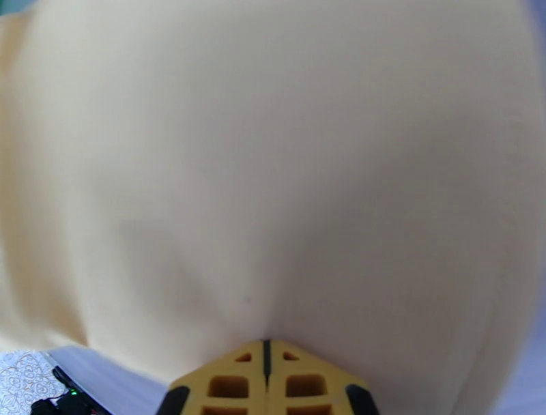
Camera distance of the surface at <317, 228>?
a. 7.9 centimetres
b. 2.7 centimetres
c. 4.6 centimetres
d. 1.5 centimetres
a.
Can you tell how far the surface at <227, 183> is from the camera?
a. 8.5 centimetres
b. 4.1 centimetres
a.
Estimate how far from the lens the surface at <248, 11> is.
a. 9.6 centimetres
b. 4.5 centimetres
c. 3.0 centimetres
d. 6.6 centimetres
d.
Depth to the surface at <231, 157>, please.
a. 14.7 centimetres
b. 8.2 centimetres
b.
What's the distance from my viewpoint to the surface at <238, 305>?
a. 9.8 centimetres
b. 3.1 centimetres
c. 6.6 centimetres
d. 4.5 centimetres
a.
